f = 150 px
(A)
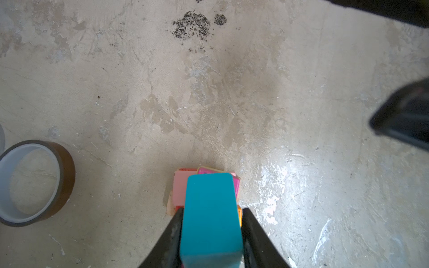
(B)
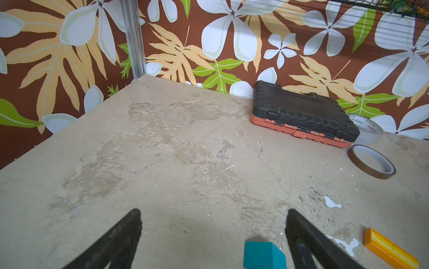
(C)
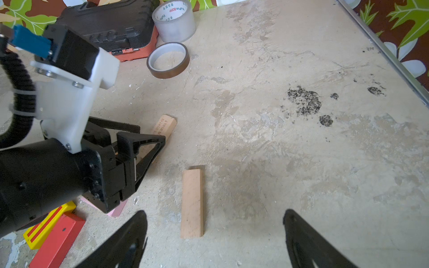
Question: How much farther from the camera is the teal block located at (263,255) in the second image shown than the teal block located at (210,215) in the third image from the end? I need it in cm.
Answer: 11.0 centimetres

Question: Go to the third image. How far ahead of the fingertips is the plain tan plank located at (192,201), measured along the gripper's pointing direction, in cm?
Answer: 7.4 centimetres

